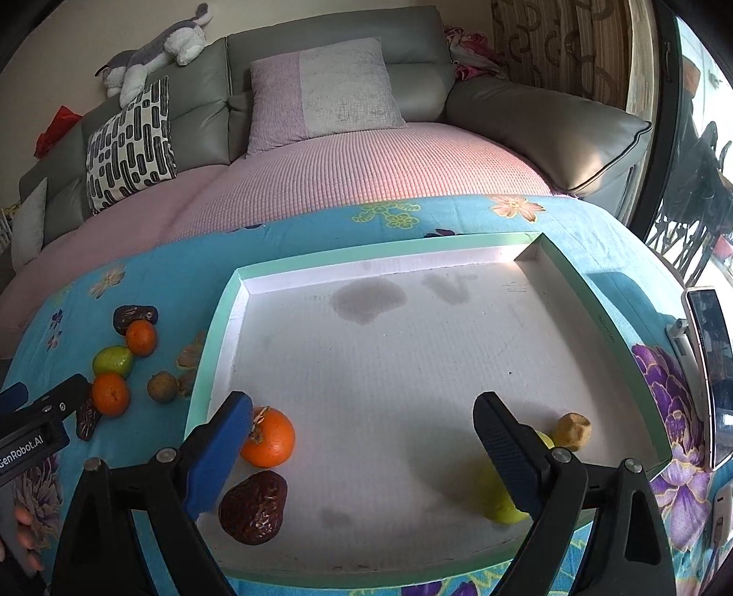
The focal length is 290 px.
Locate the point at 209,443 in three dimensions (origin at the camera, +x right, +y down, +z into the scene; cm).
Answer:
(-4.8, 4.4, 7.1)

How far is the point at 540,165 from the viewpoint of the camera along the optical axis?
1.471ft

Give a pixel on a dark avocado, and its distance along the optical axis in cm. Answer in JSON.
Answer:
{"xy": [255, 507], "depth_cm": 10.8}

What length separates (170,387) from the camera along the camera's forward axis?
0.181 m

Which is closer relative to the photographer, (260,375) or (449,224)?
(260,375)

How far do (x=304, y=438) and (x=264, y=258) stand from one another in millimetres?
204

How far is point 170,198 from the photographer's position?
0.585 metres

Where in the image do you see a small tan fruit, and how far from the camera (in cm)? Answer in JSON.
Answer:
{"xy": [572, 431], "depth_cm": 12.1}

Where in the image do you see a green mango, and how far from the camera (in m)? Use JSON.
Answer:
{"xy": [497, 490], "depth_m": 0.103}

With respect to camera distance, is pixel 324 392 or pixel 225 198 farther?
pixel 225 198

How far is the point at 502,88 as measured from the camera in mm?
593

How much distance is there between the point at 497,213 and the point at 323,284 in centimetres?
23.1

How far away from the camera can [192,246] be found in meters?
0.348

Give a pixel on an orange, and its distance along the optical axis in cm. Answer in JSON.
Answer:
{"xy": [270, 436], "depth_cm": 13.5}

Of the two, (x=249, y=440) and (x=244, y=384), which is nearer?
(x=249, y=440)

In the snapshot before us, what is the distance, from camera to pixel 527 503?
0.058m

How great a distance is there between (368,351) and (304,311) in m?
0.068

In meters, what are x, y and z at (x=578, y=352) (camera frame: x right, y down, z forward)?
(0.165, 0.039, 0.179)

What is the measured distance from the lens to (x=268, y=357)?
207 mm

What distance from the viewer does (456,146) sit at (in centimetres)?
49.3

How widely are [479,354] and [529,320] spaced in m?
0.058

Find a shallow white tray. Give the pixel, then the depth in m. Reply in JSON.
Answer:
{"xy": [410, 348], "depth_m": 0.202}
